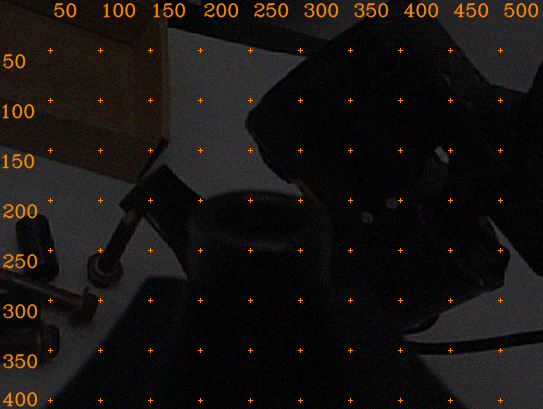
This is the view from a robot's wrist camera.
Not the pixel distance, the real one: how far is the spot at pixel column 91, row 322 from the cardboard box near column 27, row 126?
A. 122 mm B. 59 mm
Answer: A
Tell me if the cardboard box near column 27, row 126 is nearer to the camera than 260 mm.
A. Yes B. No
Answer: B
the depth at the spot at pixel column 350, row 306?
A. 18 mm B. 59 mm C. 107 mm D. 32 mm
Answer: C
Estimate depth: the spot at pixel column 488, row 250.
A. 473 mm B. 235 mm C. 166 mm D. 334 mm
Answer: D
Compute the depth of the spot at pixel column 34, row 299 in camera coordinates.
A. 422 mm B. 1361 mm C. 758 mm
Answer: A
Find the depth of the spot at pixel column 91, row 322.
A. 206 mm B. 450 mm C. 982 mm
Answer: B
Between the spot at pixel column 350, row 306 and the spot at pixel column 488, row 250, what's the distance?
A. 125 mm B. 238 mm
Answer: B
